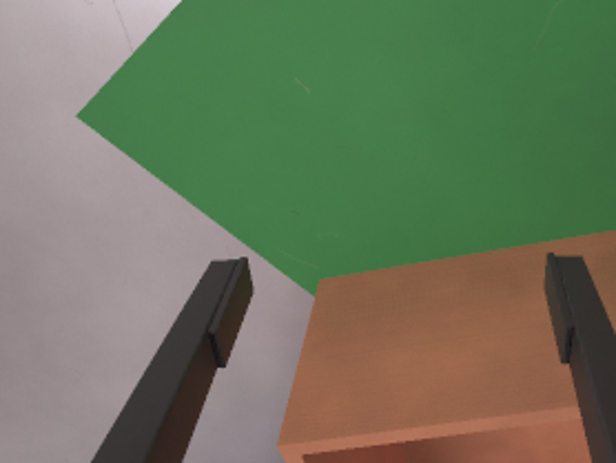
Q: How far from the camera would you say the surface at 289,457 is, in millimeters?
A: Roughly 248 mm.
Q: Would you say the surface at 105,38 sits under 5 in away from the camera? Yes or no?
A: No.
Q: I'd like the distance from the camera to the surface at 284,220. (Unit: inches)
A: Maybe 11.6 in.
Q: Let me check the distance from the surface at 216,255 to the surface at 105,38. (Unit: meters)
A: Just about 0.108 m.
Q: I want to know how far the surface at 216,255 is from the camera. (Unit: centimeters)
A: 31.6 cm from the camera.
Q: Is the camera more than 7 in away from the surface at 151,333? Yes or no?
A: Yes.
